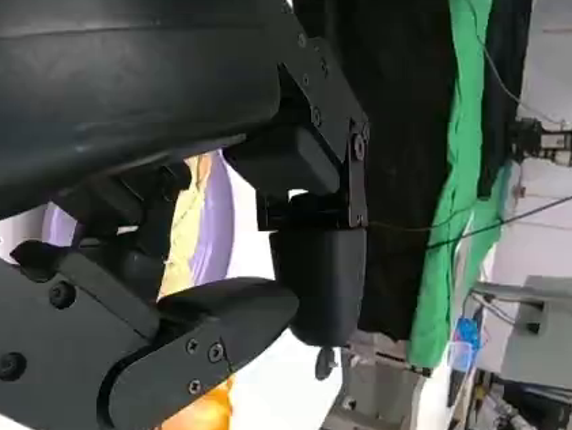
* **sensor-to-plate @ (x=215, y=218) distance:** 46 cm
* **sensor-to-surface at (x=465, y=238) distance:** 110 cm
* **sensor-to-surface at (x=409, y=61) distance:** 90 cm
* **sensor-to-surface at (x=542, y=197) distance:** 182 cm
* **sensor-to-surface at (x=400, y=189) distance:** 98 cm
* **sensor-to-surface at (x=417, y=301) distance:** 104 cm
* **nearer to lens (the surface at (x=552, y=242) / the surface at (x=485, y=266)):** The surface at (x=485, y=266)
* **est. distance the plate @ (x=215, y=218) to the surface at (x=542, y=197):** 166 cm
